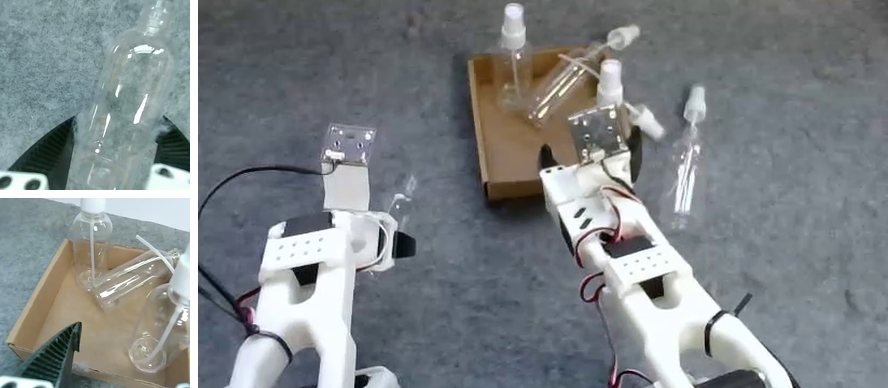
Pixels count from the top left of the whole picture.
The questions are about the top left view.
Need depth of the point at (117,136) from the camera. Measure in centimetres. 12.5 centimetres
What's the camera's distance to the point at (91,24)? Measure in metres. 0.123 metres
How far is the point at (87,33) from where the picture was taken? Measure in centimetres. 12.4 centimetres
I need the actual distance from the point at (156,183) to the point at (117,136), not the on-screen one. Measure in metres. 0.054 metres
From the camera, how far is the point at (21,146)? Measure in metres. 0.140 metres
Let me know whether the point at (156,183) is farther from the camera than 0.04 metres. Yes
